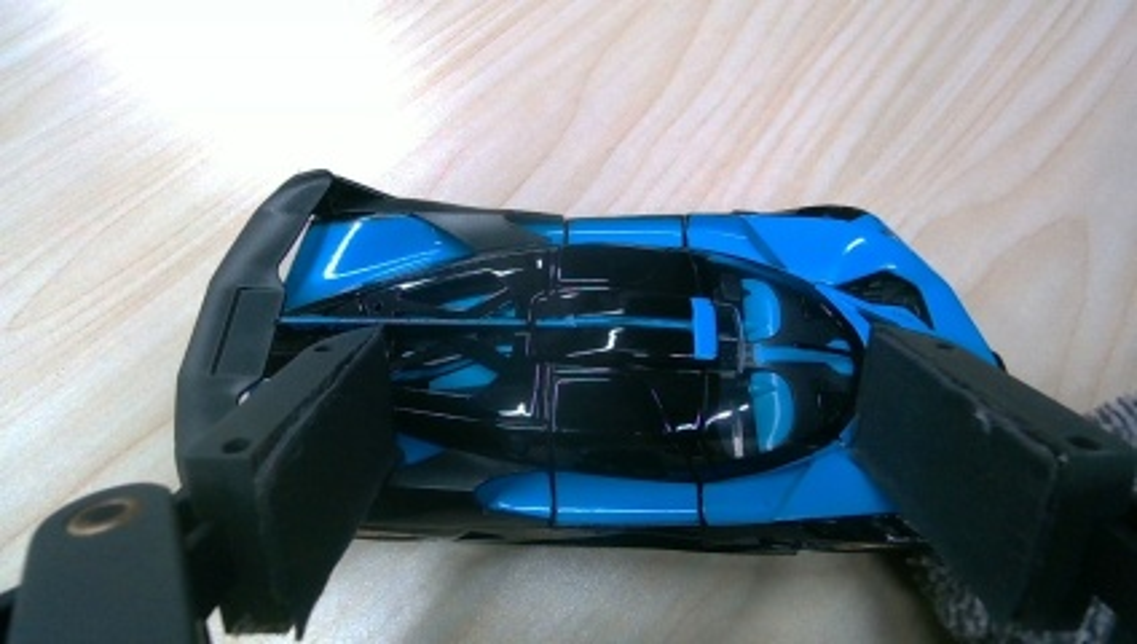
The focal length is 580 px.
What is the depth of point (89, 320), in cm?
14.6
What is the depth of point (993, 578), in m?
0.07
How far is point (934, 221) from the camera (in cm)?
15.3
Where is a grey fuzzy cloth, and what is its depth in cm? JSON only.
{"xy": [961, 613], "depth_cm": 9.5}
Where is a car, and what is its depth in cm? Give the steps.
Location: (626, 352)
Edges: (622, 542), (636, 215)
Apparent size = √((636 - 622)² + (542 - 215)²) = 327 px
Actual size ≈ 6.2 cm
Distance = focal length · actual size / apparent size = 580 · 6.2 / 327 = 11.0 cm
